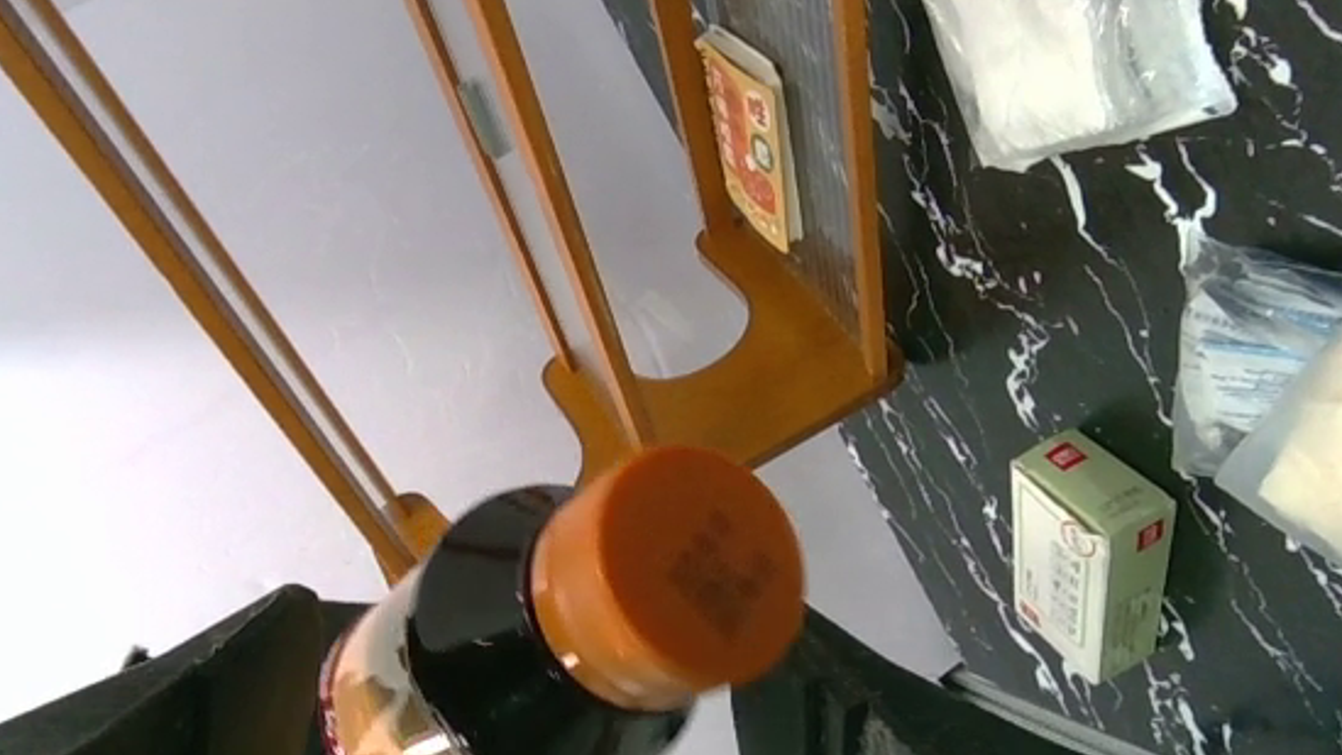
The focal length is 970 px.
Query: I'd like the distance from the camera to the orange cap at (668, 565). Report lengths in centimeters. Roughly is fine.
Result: 10cm.
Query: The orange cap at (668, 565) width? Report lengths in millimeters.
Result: 31mm.
